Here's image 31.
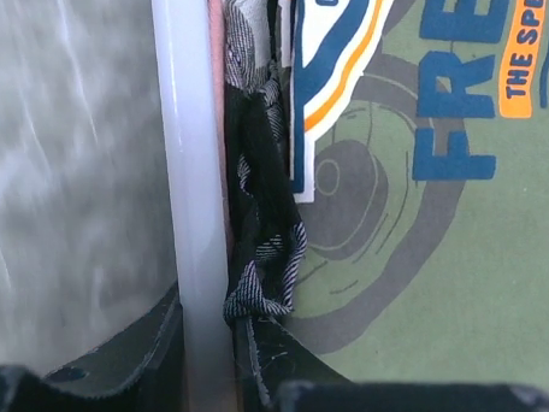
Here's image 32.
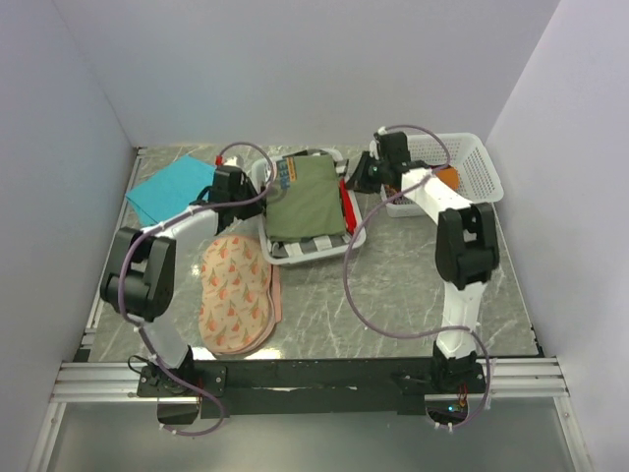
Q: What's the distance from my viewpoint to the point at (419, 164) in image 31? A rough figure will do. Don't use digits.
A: Fifteen centimetres.
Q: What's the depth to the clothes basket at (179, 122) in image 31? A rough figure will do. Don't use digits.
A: Eleven centimetres.
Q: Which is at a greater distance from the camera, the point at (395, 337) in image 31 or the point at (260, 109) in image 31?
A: The point at (395, 337) in image 31.
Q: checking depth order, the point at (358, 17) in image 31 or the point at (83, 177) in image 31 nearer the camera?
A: The point at (358, 17) in image 31.
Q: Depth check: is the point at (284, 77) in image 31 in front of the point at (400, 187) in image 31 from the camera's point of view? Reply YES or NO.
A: YES.
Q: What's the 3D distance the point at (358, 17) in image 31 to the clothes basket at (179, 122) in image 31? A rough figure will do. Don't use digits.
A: Six centimetres.
